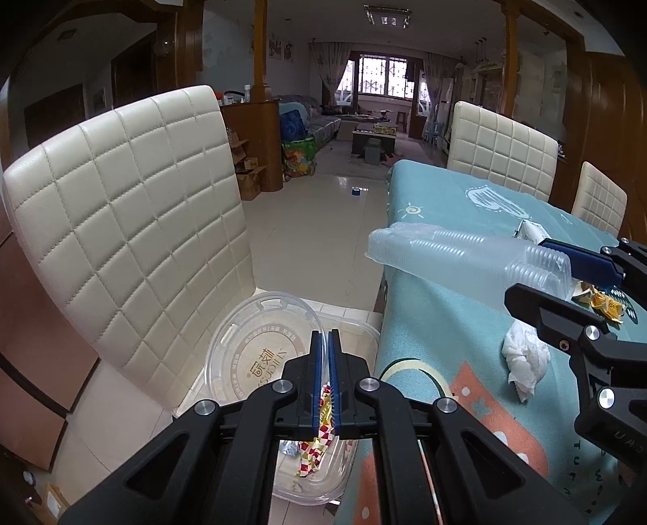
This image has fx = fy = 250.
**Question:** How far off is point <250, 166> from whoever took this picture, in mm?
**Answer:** 1912 millimetres.

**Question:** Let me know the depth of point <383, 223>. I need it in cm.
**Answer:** 176.8 centimetres.

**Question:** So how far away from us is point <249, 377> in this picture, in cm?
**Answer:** 13.3 centimetres.

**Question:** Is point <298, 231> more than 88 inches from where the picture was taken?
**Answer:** Nope.

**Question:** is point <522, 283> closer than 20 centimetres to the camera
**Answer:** Yep.

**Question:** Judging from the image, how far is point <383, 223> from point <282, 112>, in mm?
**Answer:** 1620 millimetres.

